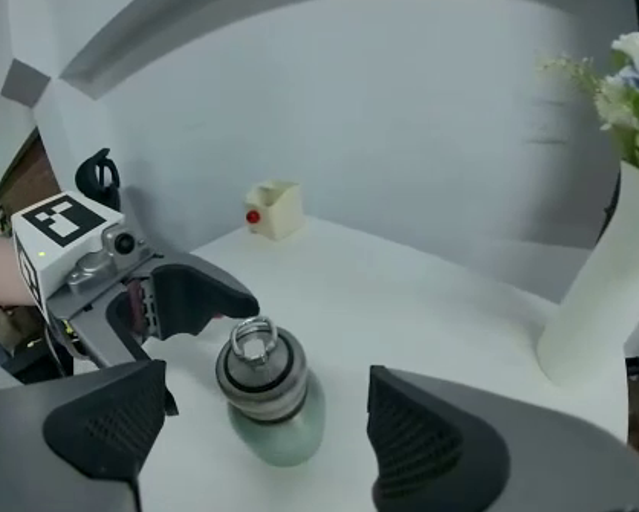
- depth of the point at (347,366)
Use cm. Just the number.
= 26.9
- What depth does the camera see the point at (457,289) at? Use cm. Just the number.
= 35.1
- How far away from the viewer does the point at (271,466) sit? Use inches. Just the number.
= 6.9
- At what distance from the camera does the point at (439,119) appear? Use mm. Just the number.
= 541
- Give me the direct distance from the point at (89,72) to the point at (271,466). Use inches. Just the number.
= 58.2
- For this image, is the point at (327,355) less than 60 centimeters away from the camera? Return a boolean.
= True
